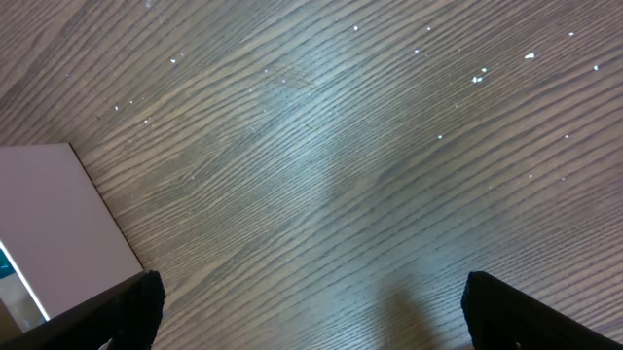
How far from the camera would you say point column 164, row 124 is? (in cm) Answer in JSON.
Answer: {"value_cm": 30.5}
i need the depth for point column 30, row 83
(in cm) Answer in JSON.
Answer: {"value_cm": 31.9}
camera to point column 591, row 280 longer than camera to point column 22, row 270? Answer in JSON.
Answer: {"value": true}
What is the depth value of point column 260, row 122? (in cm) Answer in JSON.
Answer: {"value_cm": 29.2}
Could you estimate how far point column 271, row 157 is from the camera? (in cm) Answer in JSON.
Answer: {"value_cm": 29.6}
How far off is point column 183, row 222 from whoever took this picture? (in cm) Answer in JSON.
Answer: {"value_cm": 31.8}
